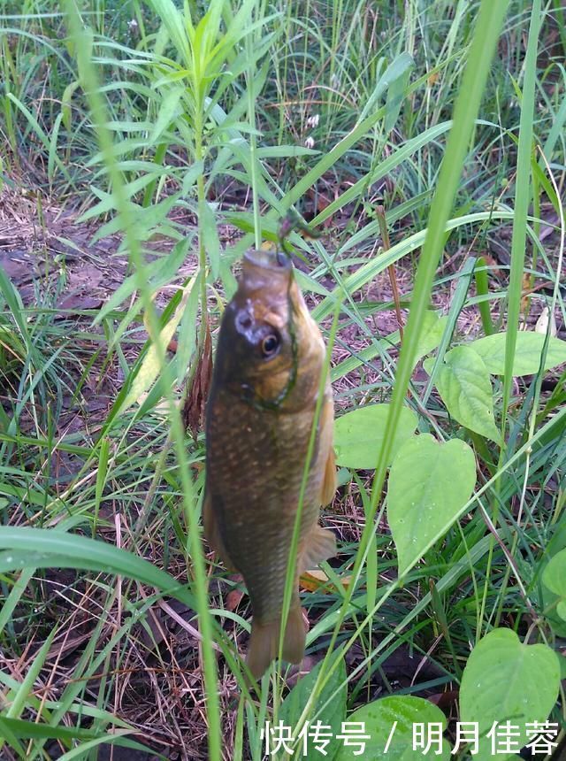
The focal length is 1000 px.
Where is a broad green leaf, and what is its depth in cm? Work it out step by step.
Pixel: (426, 494)
Edge pixels: (400, 573), (453, 439)
Size in the image = √((453 − 400)² + (573 − 439)²) = 144 px
Real size ≈ 6.3 cm
Distance from the camera = focal length × real size ÷ size in the image = 1000 × 6.3 ÷ 144 = 43.8 cm
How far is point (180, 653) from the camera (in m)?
0.581
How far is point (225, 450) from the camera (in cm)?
40.3
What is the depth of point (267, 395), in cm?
40.0
